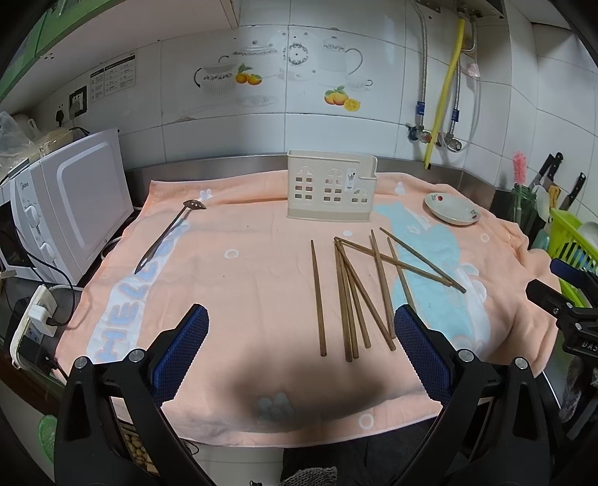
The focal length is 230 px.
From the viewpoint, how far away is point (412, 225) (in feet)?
1.708

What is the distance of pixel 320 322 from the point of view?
288mm

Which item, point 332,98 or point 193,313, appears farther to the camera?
point 332,98

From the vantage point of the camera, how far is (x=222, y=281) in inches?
13.40

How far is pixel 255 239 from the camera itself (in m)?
0.437

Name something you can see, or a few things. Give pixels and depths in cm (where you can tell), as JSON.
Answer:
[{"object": "small white dish", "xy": [450, 209], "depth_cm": 59.6}, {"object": "white microwave", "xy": [75, 209]}, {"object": "metal slotted spoon", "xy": [168, 232], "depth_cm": 42.3}, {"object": "beige utensil holder", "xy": [331, 189], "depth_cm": 47.3}, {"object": "peach towel", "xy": [243, 269], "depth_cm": 36.5}]

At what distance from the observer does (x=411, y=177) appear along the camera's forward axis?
2.076 ft

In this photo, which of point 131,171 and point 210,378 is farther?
point 131,171

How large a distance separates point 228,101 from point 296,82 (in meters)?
0.177

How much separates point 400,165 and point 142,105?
29.91 inches

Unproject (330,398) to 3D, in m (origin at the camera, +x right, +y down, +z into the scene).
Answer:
(0.031, 0.166, 0.200)

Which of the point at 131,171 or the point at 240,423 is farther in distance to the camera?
the point at 131,171

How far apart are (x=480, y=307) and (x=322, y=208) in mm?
380

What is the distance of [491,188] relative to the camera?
0.540m

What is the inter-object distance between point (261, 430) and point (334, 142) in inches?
24.82

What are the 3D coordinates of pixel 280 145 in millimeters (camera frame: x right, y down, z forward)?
(-53, -251, 568)

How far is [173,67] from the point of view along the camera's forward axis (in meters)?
0.387

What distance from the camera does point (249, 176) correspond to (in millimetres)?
565
